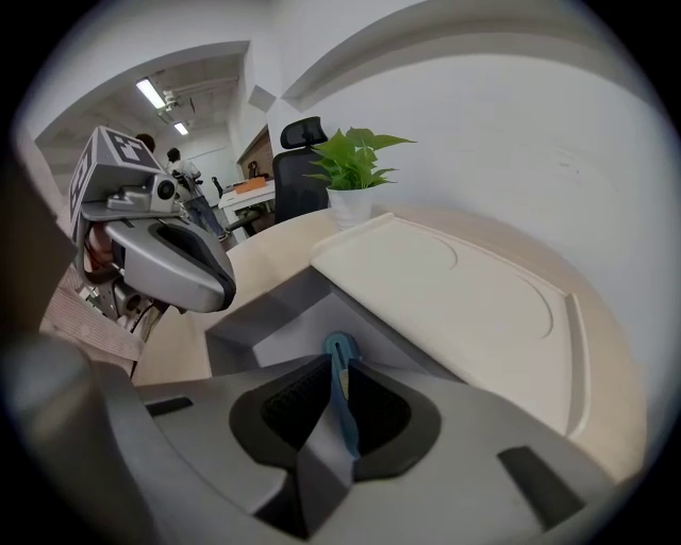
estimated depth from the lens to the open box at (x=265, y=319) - 0.152 m.
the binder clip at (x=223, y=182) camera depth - Binder clip not visible.
